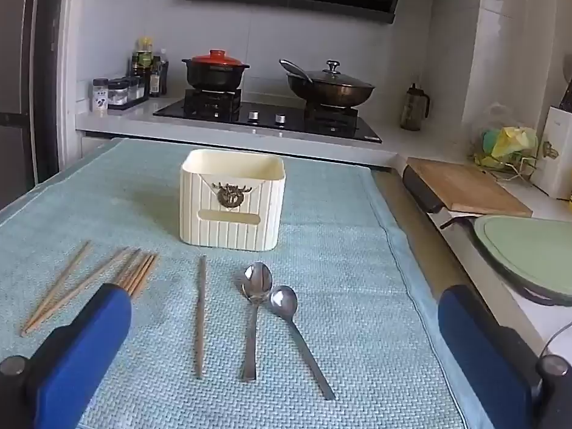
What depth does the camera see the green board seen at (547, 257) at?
Looks like 49.4 cm.
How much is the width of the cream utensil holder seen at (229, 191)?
15.8 cm
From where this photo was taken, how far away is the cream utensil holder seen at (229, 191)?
About 55.6 cm from the camera.
